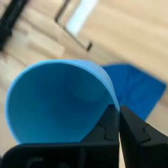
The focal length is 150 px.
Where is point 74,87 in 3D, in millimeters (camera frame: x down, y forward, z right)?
(4, 183, -10)

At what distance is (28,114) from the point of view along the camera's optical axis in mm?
128

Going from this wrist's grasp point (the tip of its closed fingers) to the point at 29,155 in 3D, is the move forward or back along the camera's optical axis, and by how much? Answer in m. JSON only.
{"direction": "back", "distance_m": 0.068}

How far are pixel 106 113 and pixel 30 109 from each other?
0.071 metres

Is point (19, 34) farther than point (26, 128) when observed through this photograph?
Yes

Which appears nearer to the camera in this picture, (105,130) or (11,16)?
(105,130)

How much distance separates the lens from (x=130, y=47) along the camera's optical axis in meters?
0.305

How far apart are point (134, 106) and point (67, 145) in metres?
0.403

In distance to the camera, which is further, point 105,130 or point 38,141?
point 38,141

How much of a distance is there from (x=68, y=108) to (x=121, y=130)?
3.62 inches

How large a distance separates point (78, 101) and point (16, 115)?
0.080 metres

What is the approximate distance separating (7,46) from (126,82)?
1.828ft

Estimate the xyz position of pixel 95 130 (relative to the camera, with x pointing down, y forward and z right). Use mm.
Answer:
(21, 69, 5)

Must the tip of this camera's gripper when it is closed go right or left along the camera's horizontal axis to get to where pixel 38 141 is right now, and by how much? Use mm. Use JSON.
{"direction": "left", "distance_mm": 60}

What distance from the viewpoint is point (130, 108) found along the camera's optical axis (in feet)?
1.356

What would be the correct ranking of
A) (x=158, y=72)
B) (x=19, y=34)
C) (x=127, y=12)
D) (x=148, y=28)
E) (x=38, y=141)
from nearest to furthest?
(x=38, y=141)
(x=158, y=72)
(x=148, y=28)
(x=127, y=12)
(x=19, y=34)

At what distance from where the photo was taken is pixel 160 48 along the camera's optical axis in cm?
27.8

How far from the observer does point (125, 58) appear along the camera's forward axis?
1.007ft

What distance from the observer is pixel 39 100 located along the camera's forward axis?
0.143 metres

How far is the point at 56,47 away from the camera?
0.586 m

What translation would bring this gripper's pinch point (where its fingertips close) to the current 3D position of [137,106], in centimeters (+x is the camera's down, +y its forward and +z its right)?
(4.4, 30.0, 12.3)

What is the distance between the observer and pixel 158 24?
0.288 m

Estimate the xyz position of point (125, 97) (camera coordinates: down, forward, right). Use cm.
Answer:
(3.8, 42.0, 11.8)

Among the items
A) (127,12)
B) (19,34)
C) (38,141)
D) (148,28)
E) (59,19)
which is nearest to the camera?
(38,141)

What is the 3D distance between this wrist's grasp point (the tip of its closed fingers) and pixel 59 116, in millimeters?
72

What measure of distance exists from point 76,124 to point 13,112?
0.206ft

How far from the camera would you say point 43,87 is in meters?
0.146
